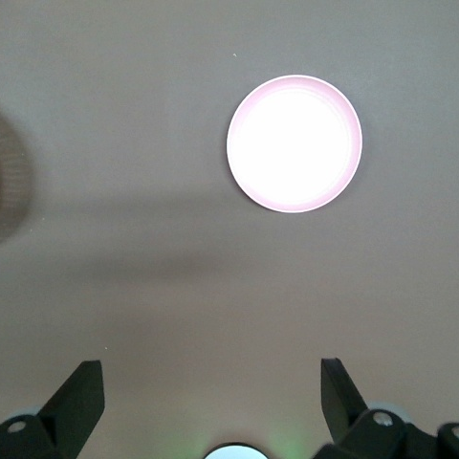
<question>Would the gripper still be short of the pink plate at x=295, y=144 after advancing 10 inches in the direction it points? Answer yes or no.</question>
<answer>yes</answer>
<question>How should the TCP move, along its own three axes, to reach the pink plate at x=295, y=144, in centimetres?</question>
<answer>Move the gripper 10.2 centimetres to the right, 14.3 centimetres up and 41.1 centimetres forward.</answer>
